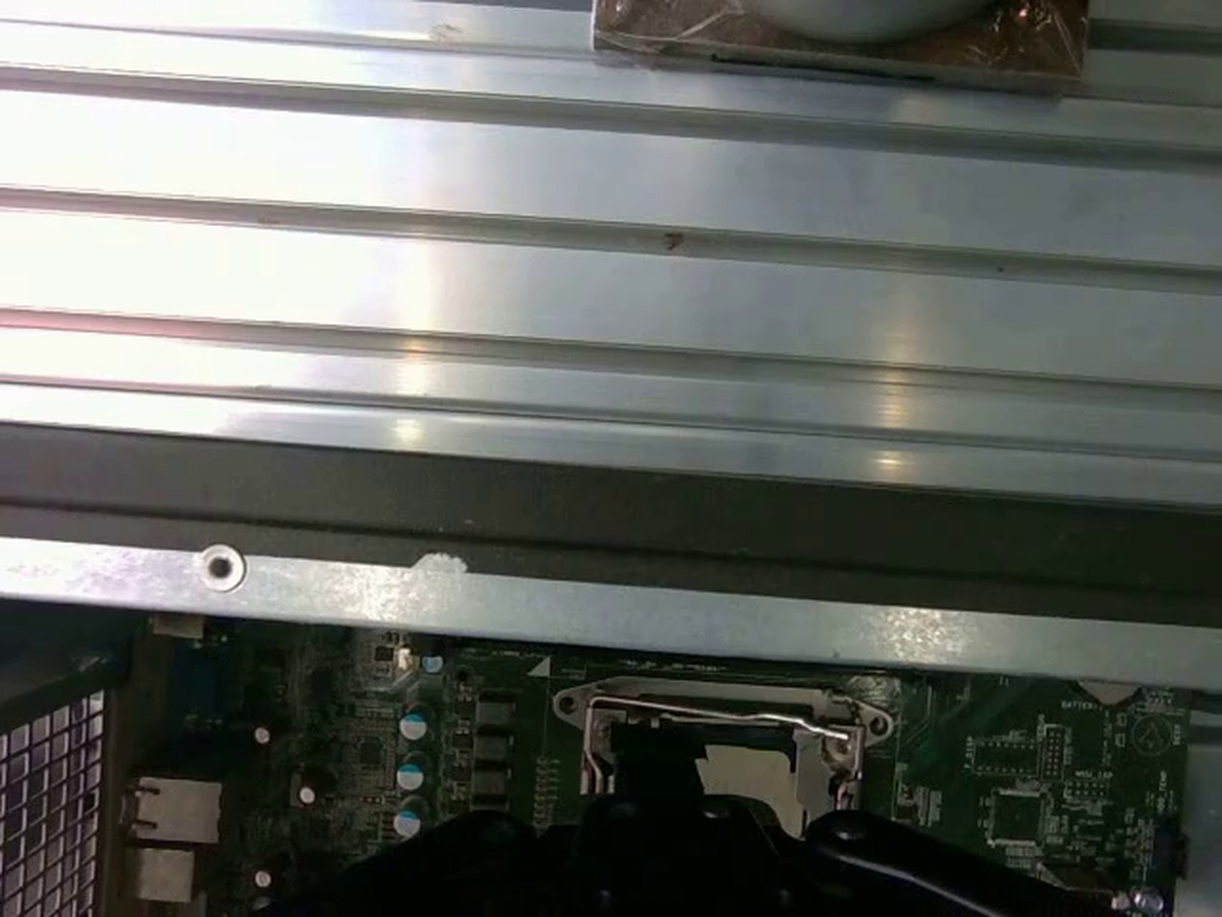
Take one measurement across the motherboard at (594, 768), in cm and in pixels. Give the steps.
Real size ≈ 30.5 cm
Opposite edges: (153, 768), (1184, 768)
Size in the image = 1184 − 153 = 1031 px
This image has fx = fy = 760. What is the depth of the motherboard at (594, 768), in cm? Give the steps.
Depth = focal length × real size / size in the image = 760 × 30.5 / 1031 = 22.5 cm
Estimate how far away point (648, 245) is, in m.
0.255
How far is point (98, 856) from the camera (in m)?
0.194
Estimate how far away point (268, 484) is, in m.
0.078
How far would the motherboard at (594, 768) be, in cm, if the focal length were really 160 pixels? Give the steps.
Depth = focal length × real size / size in the image = 160 × 30.5 / 1031 = 4.7 cm
